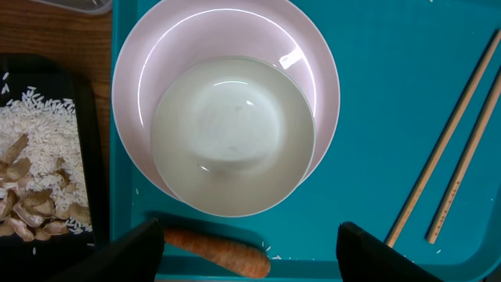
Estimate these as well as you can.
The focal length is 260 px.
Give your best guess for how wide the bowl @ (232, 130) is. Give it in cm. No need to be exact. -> roughly 12 cm
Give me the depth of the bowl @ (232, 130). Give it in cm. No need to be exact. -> roughly 23 cm
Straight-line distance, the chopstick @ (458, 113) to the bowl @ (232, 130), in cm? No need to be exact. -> roughly 23 cm
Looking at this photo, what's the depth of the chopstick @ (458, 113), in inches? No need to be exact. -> roughly 10 in
